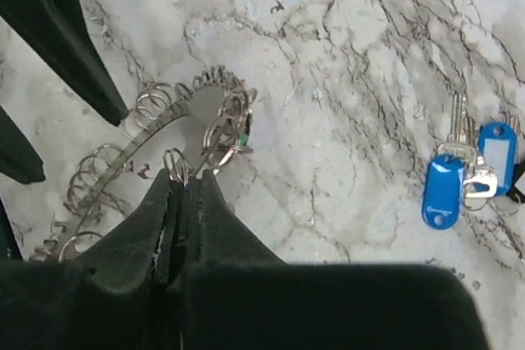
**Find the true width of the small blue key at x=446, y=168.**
2.2 cm.

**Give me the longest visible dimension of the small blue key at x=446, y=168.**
4.9 cm.

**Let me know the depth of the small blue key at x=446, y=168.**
30.3 cm.

